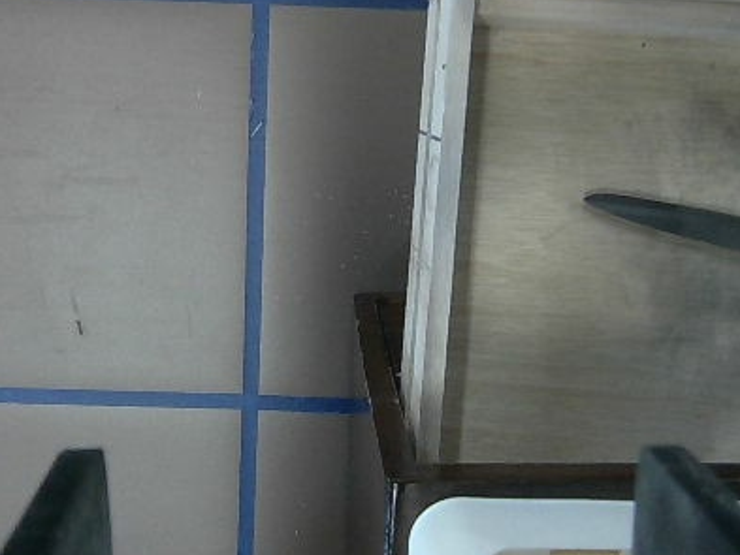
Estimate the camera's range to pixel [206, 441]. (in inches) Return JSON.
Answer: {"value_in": 20.9}
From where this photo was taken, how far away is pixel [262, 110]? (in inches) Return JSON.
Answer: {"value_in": 18.9}
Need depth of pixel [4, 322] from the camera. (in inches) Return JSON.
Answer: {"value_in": 19.8}
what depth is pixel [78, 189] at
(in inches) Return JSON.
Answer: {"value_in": 19.1}
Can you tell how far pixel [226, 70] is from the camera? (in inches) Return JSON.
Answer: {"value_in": 18.6}
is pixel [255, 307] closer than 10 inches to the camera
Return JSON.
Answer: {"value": false}
